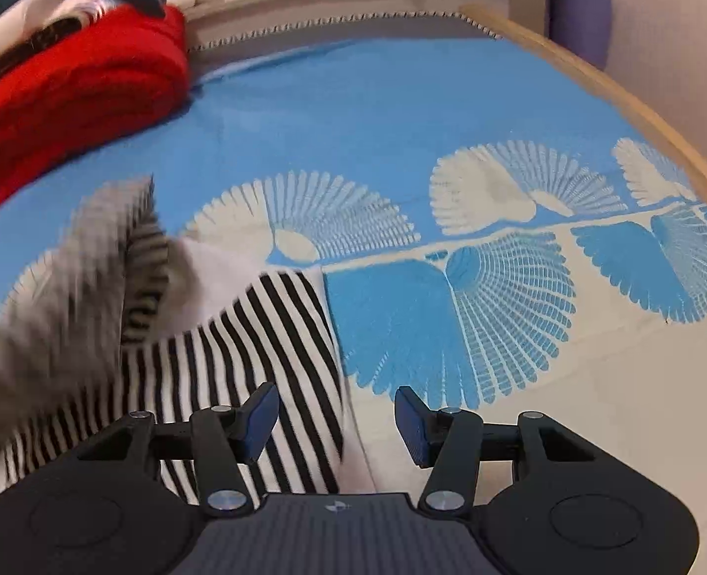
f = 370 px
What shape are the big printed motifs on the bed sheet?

They are shaped like open fans or scallop shells with scalloped edges.

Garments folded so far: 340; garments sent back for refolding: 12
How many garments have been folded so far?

So far, 340 garments have been folded.

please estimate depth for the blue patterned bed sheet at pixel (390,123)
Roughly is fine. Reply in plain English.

The blue patterned bed sheet at pixel (390,123) sits about 0.50 metres away.

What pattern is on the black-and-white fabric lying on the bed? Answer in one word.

Stripes

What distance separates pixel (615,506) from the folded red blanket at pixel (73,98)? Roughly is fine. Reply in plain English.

Roughly 0.80 metres.

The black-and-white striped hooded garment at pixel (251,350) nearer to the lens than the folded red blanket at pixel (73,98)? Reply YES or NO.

YES.

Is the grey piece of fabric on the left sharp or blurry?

Blurry, as if moving

